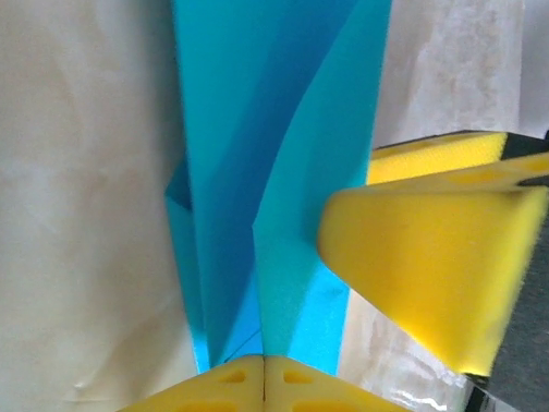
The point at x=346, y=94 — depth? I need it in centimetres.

9.9 centimetres

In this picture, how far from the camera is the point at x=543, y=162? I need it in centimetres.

8.1 centimetres

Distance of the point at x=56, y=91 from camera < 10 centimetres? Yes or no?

yes

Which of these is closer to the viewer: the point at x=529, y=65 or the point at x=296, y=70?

the point at x=296, y=70

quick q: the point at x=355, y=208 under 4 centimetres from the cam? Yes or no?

no

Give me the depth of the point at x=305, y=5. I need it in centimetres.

10.0 centimetres

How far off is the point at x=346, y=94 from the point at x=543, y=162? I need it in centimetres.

4.2 centimetres

